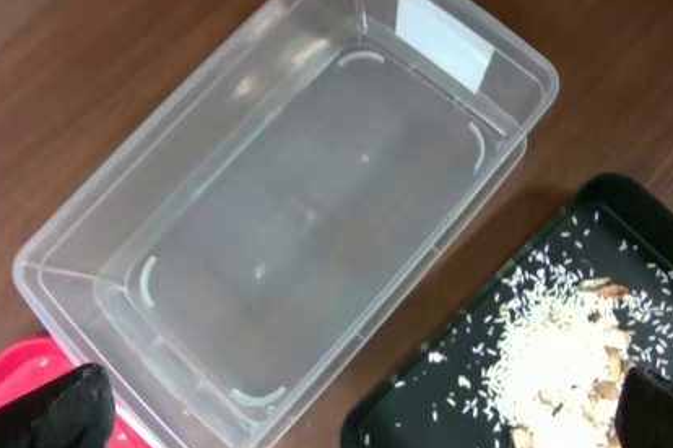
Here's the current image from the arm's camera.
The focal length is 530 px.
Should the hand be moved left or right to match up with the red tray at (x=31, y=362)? Left, judging by the image.
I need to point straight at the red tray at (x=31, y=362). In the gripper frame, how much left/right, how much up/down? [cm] The gripper should go 25.6 centimetres left and 21.0 centimetres down.
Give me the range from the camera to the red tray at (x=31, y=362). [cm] Depth: 40.0 centimetres.
